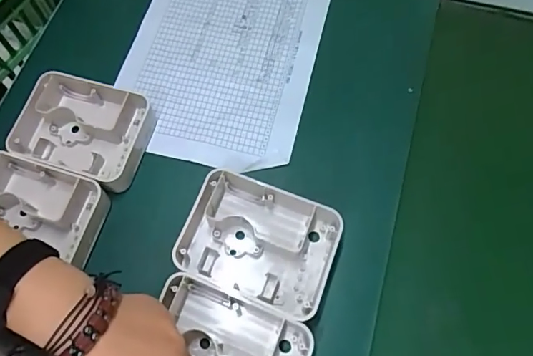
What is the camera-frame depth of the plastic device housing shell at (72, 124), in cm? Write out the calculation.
Edges: (24, 105), (145, 150)
Real size parallel to the image plane ≈ 13.5 cm
Apparent size = √((145 - 24)² + (150 - 105)²) = 129 px
Focal length ≈ 480 px
Distance from the camera = focal length · real size / apparent size = 480 · 13.5 / 129 = 50.2 cm
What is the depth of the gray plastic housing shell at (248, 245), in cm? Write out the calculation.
Edges: (189, 214), (330, 271)
Real size parallel to the image plane ≈ 13.7 cm
Apparent size = √((330 - 189)² + (271 - 214)²) = 152 px
Distance from the camera = focal length · real size / apparent size = 480 · 13.7 / 152 = 43.3 cm
